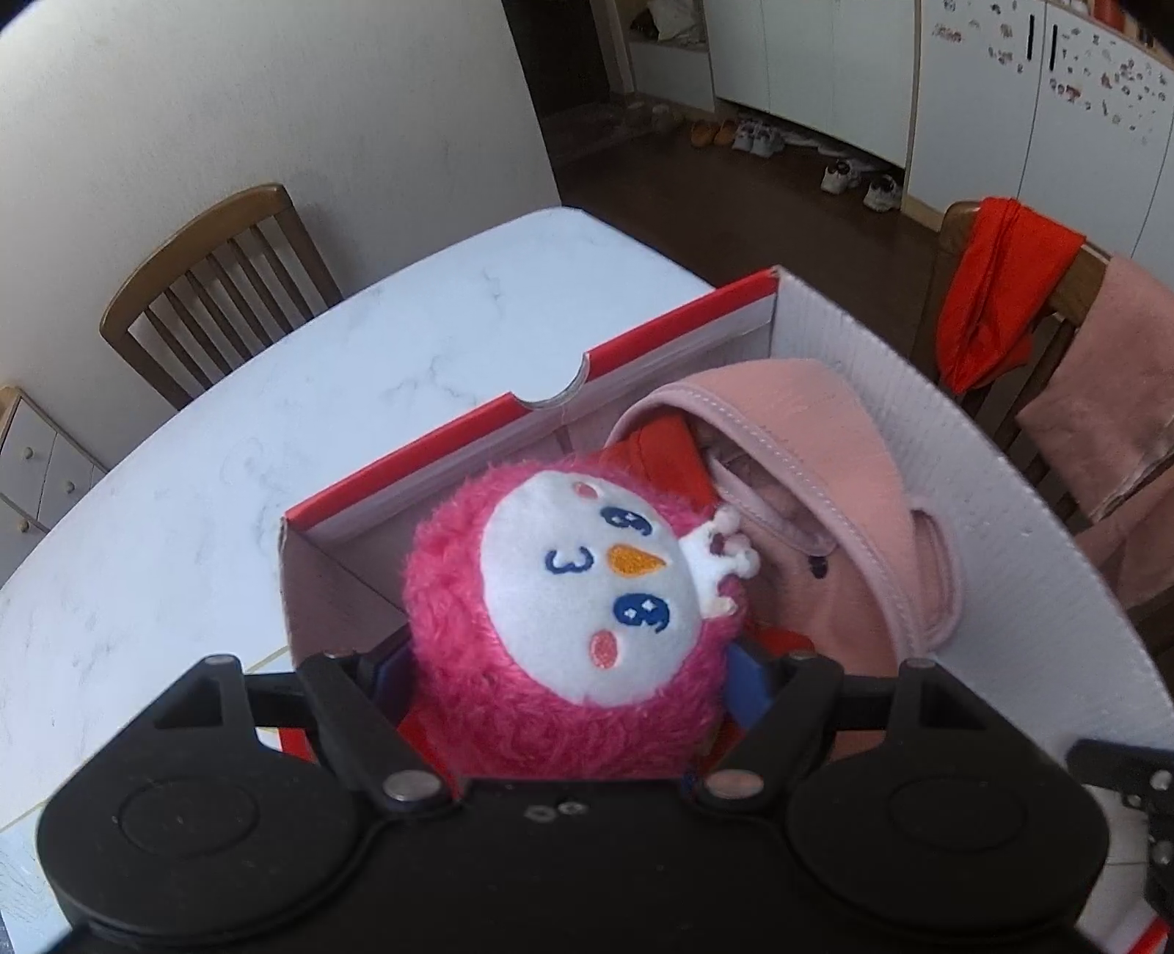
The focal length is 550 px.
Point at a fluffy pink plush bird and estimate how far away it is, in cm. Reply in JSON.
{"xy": [580, 610], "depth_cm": 10.9}
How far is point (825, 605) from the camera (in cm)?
16.3
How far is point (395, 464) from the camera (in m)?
0.167
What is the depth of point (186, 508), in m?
0.335
